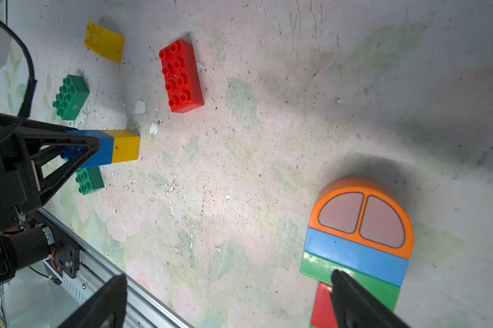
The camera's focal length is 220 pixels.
<question>Do you need to move left to be aligned with the green brick seen at [70, 98]?</question>
<answer>yes</answer>
<question>Would the green brick seen at [70, 98] remain out ahead of the end effector after it moves 0.4 metres forward?</question>
<answer>no</answer>
